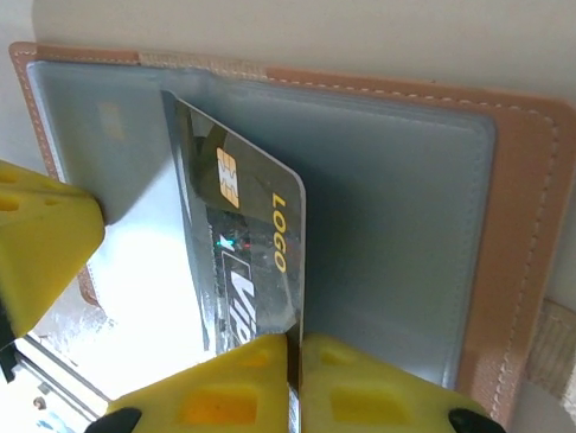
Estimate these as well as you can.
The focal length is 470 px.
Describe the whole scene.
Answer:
Yellow gripper fingers hold a dark card with a gold chip over an open brown card holder. The holder has clear plastic sleeves and stitched edges, and it rests on a pale surface. Bright light shines in at the lower left.
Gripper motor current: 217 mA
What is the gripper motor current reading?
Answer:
217 mA
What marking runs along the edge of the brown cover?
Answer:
A line of light stitching
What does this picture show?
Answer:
A yellow gripper is holding a dark bank-style card at the clear sleeves of an open brown card holder.
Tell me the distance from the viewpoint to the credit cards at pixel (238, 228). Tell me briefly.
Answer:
Along the camera's viewing axis, the credit cards at pixel (238, 228) is 11.4 centimeters out.
